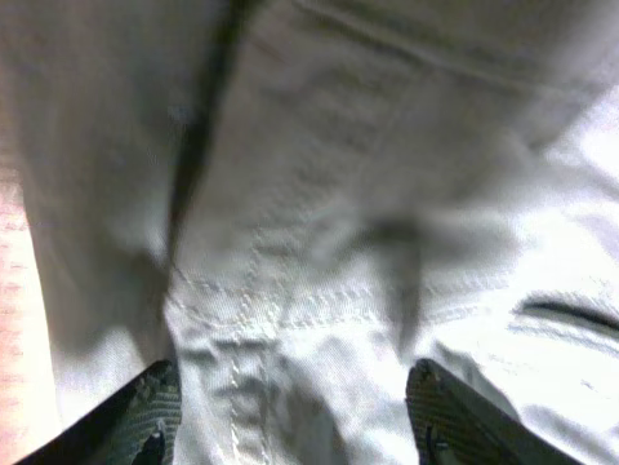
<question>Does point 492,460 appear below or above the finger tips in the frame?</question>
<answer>below</answer>
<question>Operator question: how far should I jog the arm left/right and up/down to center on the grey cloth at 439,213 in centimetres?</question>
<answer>right 4.1 cm, up 2.6 cm</answer>
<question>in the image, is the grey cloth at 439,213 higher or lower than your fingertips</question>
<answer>higher</answer>
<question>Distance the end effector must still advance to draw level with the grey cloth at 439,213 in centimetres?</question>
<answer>3.5 cm</answer>
